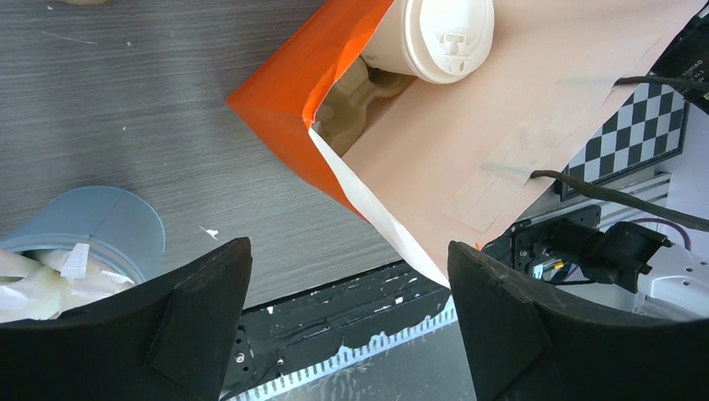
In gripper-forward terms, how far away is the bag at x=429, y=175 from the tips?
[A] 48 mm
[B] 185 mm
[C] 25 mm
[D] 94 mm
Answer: D
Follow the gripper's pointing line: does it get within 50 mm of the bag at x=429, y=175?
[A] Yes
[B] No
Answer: B
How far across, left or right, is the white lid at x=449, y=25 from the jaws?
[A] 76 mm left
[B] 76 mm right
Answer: B
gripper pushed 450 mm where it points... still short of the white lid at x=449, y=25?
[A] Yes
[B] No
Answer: B
